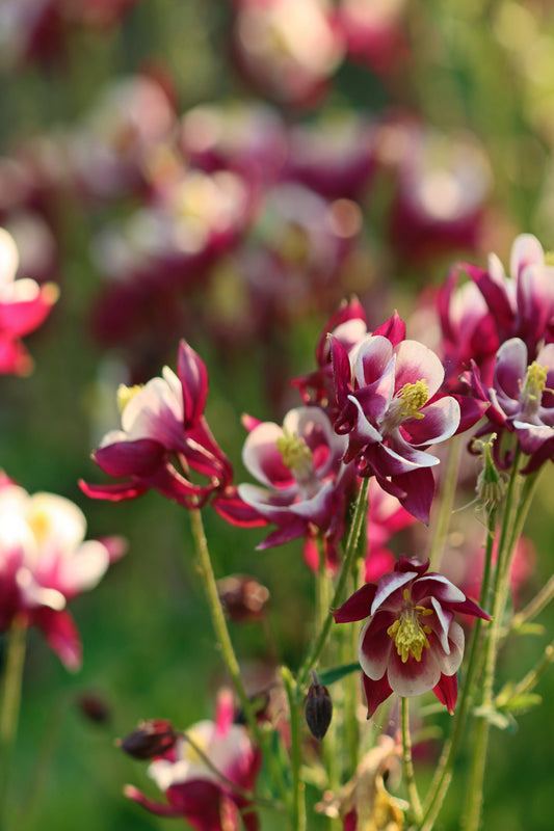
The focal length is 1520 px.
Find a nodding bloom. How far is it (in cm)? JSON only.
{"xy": [394, 414], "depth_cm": 48.2}
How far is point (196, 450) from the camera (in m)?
0.518
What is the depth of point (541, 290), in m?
0.509
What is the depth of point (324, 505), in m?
0.488
